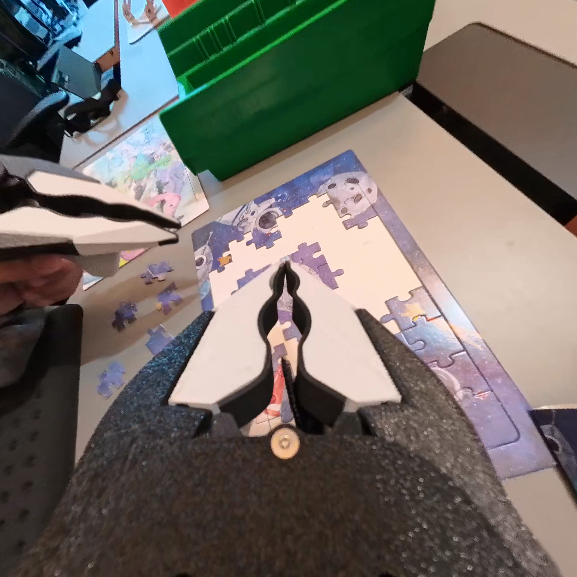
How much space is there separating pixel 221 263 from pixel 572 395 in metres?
0.29

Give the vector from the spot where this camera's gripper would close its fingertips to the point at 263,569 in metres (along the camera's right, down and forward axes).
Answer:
(-0.003, 0.058, -0.115)

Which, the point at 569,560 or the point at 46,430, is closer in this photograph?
the point at 569,560

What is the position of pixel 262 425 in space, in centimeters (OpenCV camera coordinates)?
(-2.1, 11.1, 19.6)

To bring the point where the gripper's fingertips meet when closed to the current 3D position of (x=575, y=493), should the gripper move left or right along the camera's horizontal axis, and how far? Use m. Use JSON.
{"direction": "right", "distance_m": 0.155}

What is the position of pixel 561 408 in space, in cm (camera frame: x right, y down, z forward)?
(14.7, 6.5, 13.0)

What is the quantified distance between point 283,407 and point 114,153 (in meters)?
0.55

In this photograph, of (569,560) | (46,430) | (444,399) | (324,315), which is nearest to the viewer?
(444,399)

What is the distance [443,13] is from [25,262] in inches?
20.67

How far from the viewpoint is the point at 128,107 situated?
0.52 m

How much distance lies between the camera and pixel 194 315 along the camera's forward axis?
26.0cm

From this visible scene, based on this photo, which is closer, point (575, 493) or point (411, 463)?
point (411, 463)

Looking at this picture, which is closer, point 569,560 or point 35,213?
point 569,560

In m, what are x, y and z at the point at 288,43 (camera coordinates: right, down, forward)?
(0.000, -0.214, 0.212)

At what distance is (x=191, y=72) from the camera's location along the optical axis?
1.193ft

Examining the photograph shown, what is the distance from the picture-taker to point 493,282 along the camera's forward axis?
7.07 inches

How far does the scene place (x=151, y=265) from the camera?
0.31 m

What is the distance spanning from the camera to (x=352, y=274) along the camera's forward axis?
0.716 ft

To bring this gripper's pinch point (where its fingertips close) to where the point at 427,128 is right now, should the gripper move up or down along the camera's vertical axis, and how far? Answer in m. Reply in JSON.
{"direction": "up", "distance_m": 0.149}

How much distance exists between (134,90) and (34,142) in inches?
18.70

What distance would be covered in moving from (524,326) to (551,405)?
1.89 inches

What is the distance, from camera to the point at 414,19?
8.77 inches

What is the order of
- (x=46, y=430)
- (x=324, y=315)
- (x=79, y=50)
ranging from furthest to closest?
(x=79, y=50) > (x=46, y=430) > (x=324, y=315)

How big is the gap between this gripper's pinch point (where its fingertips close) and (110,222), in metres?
0.13

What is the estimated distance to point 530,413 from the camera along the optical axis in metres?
0.15

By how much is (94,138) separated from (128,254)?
0.39 meters

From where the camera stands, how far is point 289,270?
12.4 cm
